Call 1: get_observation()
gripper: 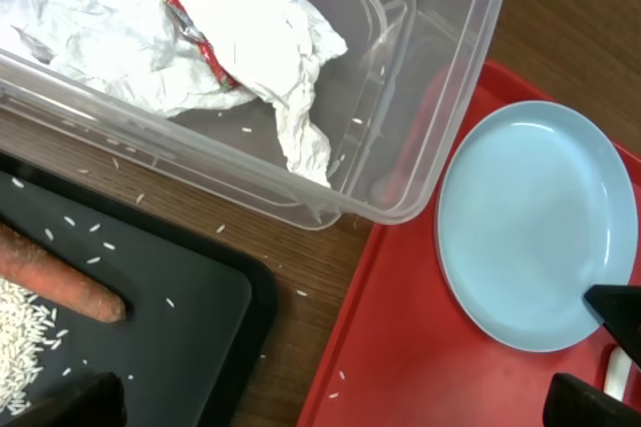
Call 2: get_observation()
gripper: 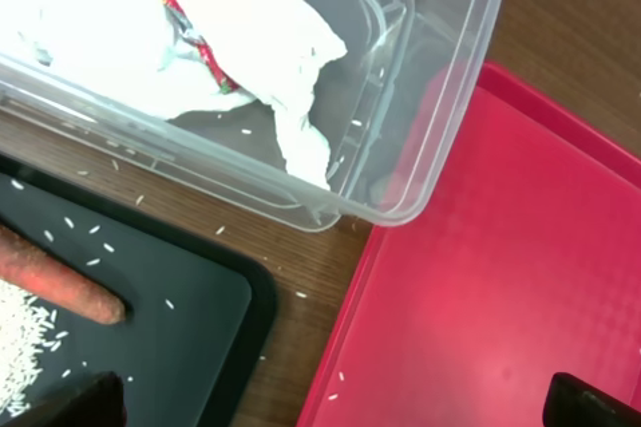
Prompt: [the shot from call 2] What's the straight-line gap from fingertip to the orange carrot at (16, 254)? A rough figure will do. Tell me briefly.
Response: Around 20 cm to the orange carrot at (16, 254).

